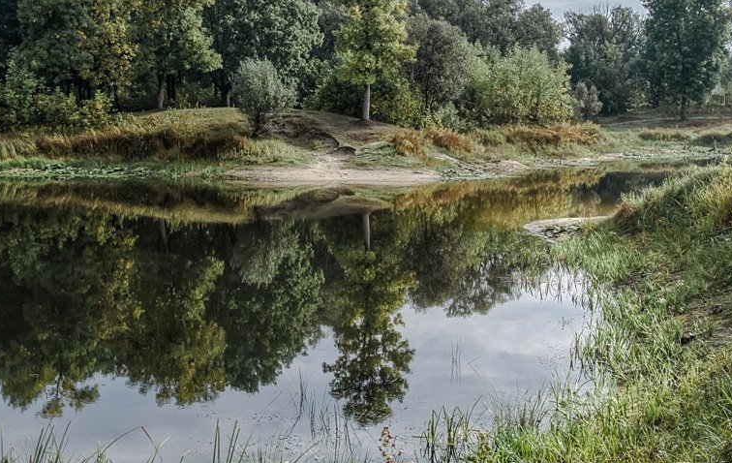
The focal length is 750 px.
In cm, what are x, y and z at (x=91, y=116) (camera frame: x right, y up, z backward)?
(-1411, 590, -3775)

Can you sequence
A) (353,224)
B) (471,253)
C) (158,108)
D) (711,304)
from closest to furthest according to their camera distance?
(711,304) < (471,253) < (353,224) < (158,108)

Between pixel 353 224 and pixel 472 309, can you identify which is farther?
pixel 353 224

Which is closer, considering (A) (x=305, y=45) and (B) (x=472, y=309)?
(B) (x=472, y=309)

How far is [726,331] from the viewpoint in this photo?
922 cm

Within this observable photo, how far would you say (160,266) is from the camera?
48.8 feet

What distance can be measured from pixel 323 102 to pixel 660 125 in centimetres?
3378

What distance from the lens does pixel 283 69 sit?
42.8m

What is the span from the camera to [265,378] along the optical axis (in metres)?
8.79

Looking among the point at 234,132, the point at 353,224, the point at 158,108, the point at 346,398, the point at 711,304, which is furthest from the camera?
the point at 158,108

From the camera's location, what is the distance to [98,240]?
1771 centimetres

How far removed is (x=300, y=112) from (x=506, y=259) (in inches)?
1010

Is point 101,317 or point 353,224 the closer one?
point 101,317

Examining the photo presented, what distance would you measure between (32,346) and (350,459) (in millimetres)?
5256

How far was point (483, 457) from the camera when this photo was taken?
5.98 m

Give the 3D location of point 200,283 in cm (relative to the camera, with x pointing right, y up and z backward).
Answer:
(-302, -94, -1359)

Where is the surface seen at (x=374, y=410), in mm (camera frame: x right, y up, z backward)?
(77, -1841, -7825)

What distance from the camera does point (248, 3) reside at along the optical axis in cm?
4243

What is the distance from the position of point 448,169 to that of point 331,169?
6344 mm

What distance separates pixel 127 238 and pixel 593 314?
11.2m

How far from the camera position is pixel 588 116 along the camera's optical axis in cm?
6477

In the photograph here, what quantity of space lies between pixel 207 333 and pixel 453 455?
15.6 feet

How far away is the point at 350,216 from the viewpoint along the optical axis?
23.2 meters
